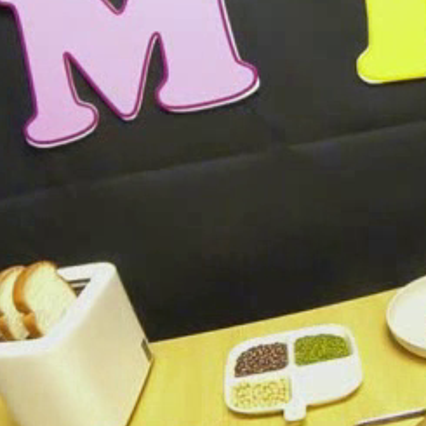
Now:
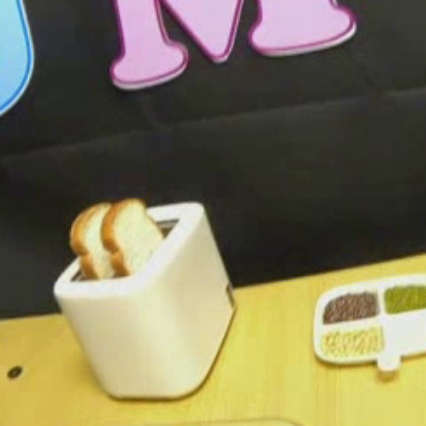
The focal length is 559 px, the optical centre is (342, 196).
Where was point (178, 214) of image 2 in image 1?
[89, 274]
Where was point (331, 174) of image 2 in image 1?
[240, 226]
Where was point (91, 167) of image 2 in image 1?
[8, 224]
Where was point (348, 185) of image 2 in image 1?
[257, 236]
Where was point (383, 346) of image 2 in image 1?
[291, 397]
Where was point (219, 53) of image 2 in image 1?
[128, 111]
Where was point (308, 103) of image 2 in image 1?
[215, 158]
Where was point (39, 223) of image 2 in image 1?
out of view
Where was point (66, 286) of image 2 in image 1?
out of view
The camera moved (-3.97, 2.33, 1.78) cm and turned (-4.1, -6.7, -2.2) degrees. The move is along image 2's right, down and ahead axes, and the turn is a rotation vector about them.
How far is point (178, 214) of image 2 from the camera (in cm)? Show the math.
Same point in image 1: (89, 274)
Lens distortion: too large to triangulate
Depth by eye ~ 64.4 cm
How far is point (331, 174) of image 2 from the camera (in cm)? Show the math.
Same point in image 1: (240, 226)
Lens distortion: too large to triangulate
Depth by eye ~ 82.9 cm
